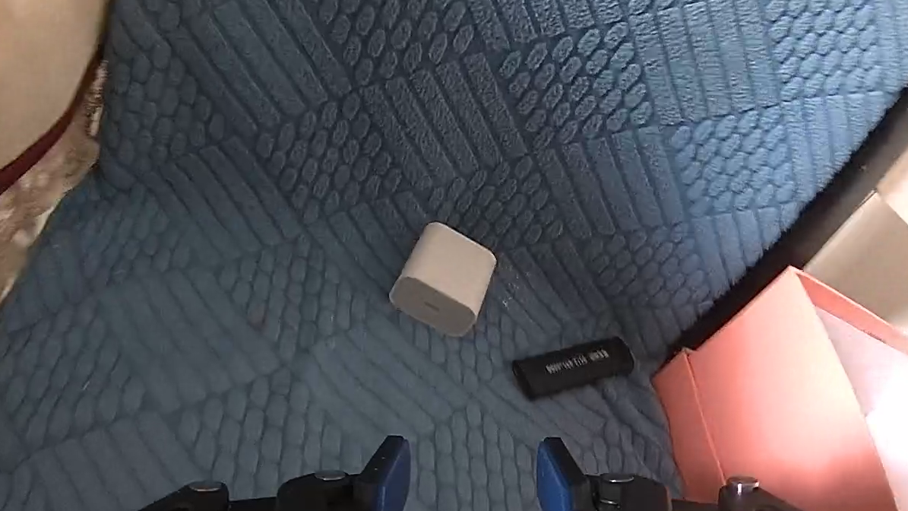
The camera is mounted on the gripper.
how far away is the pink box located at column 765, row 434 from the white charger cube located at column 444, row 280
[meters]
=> 0.187 m.
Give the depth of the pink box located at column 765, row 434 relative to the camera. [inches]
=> 10.7 in.
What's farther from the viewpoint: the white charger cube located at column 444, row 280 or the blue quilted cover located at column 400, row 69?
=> The white charger cube.
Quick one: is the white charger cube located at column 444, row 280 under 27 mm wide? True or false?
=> False.
